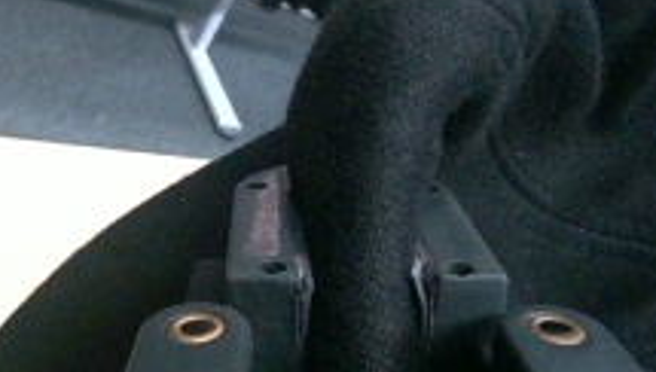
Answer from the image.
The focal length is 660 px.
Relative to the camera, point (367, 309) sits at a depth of 80 millimeters.
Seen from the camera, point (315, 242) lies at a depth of 88 millimeters.
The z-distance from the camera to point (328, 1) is 2567 millimeters.
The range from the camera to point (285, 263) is 81 millimeters.
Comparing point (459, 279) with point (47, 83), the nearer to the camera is point (459, 279).
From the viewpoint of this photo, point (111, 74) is 1649 millimeters away.
